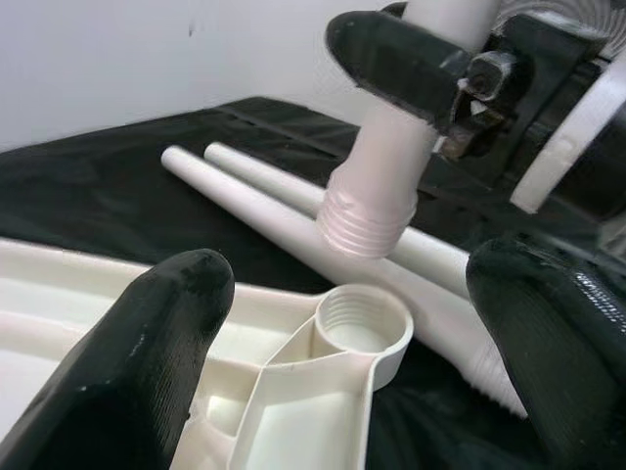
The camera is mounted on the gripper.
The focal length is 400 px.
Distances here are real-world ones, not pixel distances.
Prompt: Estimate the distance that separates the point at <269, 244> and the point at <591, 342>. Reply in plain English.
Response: They're about 11.6 in apart.

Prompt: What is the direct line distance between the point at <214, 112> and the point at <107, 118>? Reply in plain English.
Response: Roughly 6.7 in in a straight line.

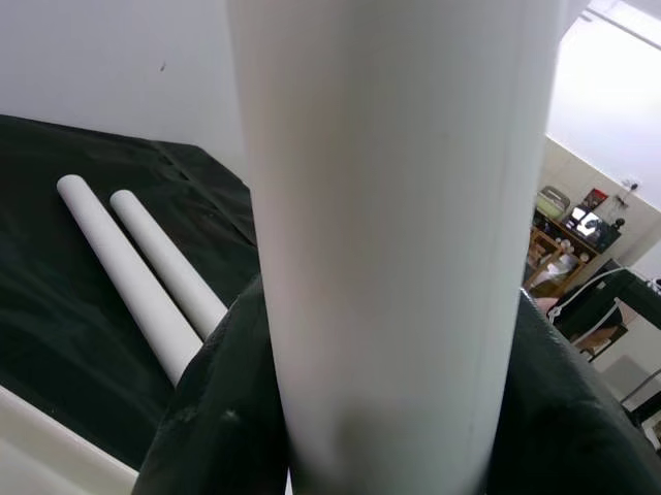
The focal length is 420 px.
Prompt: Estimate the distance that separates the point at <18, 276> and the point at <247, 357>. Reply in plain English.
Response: They're about 13.7 in apart.

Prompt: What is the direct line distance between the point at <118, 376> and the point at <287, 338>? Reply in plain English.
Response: Roughly 11.5 in in a straight line.

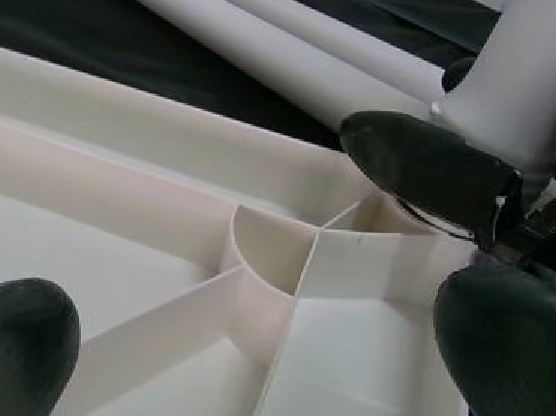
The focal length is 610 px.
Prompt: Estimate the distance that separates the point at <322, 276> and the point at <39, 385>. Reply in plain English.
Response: They're about 5.6 in apart.

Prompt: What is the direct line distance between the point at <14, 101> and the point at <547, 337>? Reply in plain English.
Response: Roughly 9.4 in in a straight line.

